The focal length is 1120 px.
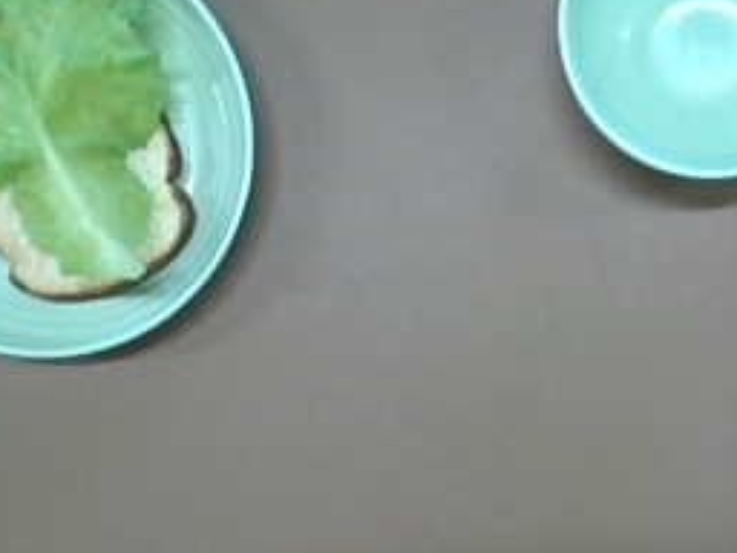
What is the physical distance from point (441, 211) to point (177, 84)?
13.8 centimetres

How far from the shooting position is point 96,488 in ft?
1.888

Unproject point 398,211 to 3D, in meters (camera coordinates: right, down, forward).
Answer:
(0.016, -0.030, 0.559)

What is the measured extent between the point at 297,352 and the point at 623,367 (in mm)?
160

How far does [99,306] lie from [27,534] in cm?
12.1

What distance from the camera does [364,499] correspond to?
0.552 metres

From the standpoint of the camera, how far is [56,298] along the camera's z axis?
0.567 m

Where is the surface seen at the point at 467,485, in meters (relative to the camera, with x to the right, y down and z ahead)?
(0.049, 0.103, 0.544)

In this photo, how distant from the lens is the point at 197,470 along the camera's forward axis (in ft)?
1.862

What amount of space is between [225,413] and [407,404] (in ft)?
0.294

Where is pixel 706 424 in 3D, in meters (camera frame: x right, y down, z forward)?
(0.165, 0.071, 0.526)

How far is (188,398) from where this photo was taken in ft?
1.871

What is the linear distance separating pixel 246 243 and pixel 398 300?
0.079m

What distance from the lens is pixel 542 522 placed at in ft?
1.761

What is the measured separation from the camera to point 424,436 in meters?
0.549

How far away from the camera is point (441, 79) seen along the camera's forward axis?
559mm

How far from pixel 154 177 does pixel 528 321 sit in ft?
0.618

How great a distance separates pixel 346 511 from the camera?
0.554 m
